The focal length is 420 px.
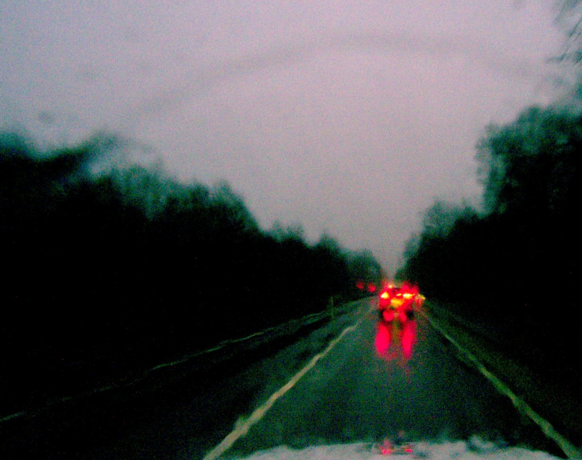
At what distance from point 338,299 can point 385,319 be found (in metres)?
19.2

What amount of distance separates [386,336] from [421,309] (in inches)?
83.9

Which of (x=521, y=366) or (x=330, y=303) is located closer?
(x=521, y=366)

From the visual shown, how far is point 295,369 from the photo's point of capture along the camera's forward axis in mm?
7390

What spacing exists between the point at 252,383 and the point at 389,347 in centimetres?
1362

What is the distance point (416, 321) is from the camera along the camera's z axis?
18.8m

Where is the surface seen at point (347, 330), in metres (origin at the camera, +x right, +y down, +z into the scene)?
(1.94, 3.50, 14.58)

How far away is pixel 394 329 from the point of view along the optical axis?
18939mm

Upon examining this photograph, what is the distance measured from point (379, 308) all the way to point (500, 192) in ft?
28.4

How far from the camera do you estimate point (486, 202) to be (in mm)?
31908

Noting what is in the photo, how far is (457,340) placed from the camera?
10480mm

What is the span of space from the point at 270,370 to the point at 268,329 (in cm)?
917

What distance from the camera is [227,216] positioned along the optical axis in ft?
143

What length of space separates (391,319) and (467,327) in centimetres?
483

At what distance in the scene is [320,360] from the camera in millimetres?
8873

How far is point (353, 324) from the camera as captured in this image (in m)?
16.5

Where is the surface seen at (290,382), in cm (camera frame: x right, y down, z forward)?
(-4, 239, 661)

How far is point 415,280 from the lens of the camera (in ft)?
62.7

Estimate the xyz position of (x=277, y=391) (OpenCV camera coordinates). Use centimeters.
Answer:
(-22, 234, 613)
